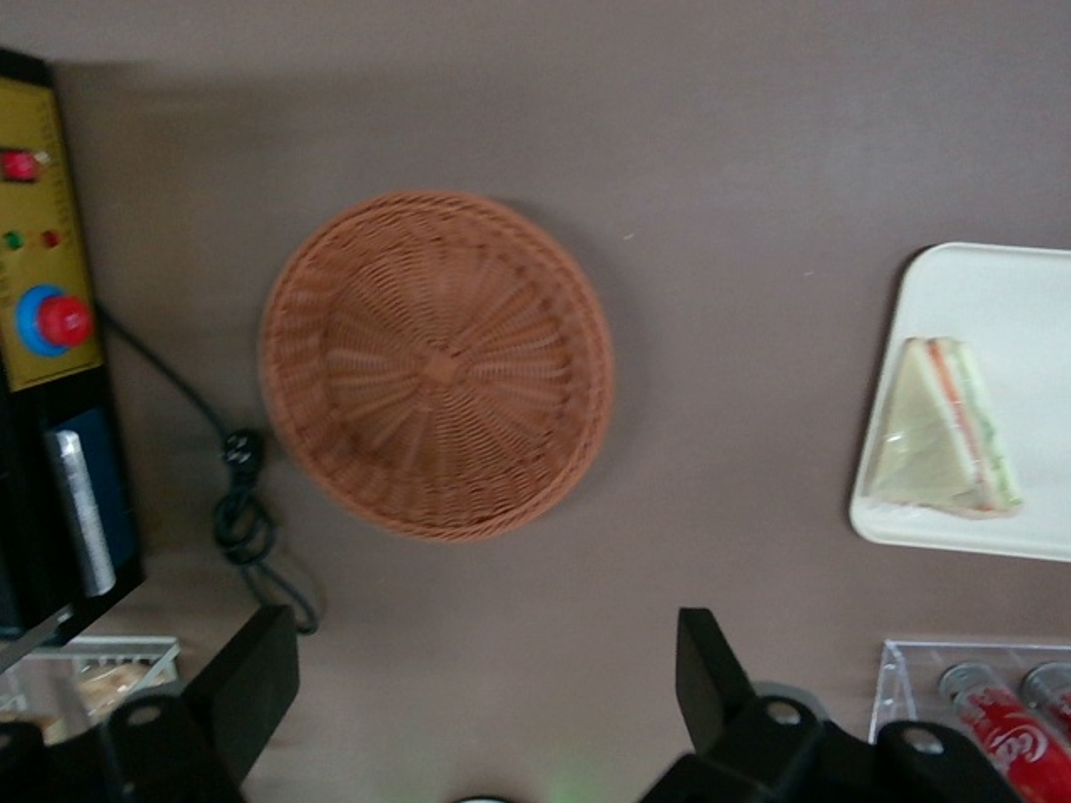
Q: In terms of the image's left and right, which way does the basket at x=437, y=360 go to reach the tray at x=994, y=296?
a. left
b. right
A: b. right
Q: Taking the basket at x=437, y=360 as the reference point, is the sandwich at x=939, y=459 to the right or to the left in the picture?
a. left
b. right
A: b. right
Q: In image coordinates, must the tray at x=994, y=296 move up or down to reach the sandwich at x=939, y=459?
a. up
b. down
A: b. down
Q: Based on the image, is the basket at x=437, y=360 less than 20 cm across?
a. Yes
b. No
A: b. No
